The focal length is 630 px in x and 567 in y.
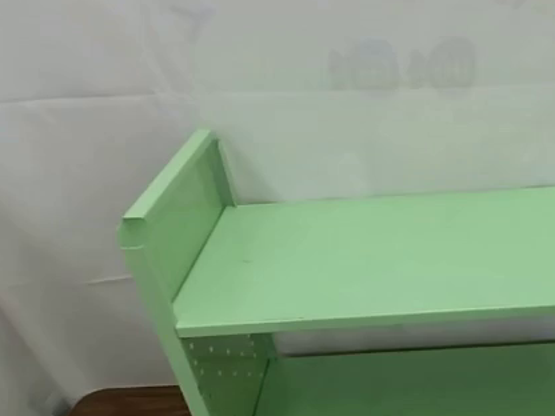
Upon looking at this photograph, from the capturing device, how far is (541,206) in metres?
0.51

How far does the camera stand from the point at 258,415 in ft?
2.02

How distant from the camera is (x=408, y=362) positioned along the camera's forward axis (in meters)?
0.66

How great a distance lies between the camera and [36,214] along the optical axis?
661mm

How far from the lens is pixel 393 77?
1.655ft

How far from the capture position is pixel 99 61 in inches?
21.52

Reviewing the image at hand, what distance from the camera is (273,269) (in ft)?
1.57
